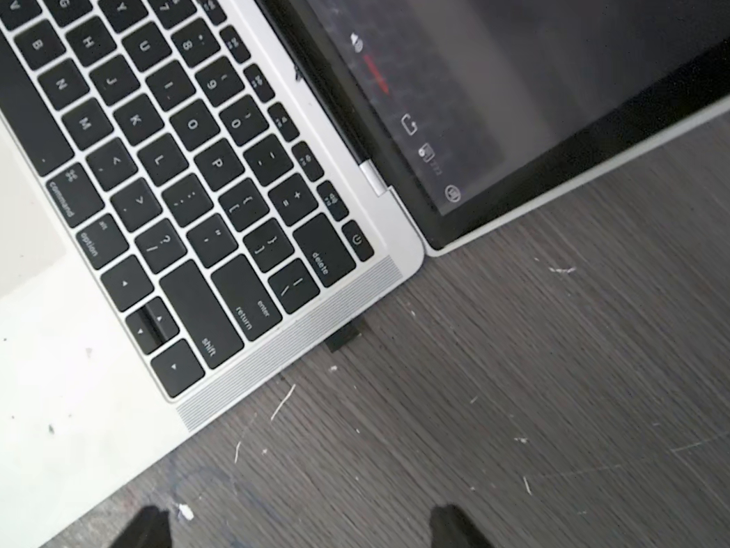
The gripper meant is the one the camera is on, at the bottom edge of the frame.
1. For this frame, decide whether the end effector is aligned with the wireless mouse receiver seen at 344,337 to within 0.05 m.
Yes
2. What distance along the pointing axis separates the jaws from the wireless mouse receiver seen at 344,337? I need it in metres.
Still 0.100 m.
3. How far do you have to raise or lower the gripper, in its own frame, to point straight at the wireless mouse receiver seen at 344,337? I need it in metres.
It's 0.027 m down in the gripper's frame.
